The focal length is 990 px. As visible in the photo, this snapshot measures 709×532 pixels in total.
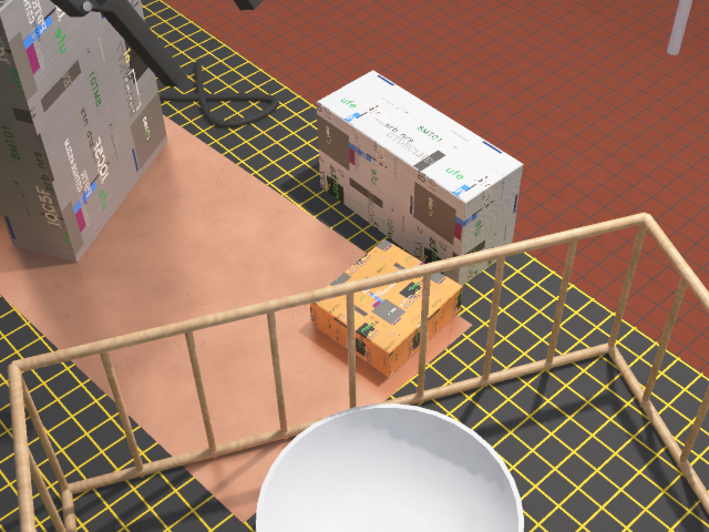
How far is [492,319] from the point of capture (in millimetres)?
645

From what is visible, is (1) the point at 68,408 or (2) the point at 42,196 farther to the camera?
(2) the point at 42,196

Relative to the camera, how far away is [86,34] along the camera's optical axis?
72.4cm

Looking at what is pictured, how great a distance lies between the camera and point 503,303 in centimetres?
75.1

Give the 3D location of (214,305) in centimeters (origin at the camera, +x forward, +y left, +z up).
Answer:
(75.3, 10.6, -3.0)

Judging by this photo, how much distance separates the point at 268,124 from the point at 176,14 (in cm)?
21.3

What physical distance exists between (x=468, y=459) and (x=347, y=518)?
0.276ft

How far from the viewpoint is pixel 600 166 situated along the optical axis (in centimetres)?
207.5

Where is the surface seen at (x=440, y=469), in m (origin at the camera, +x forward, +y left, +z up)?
(0.629, -0.054, -0.129)

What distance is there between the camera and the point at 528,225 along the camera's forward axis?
6.421 ft

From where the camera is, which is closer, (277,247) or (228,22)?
(277,247)

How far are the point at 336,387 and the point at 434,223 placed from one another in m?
0.143

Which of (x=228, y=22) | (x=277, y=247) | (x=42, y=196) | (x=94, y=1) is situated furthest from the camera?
(x=228, y=22)

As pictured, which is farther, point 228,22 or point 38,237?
point 228,22

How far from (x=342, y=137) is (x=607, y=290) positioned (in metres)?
1.169

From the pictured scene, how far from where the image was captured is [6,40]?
63.8cm

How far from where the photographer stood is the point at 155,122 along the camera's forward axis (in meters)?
0.858

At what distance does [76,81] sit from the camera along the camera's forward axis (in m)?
0.725

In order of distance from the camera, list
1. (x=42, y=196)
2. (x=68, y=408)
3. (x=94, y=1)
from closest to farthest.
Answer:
(x=94, y=1)
(x=68, y=408)
(x=42, y=196)

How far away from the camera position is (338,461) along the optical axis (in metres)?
0.631

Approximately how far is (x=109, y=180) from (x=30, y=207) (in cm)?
7.2

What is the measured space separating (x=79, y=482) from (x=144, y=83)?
13.52 inches

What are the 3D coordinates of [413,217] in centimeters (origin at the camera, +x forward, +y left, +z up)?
(75.7, -4.5, 3.7)
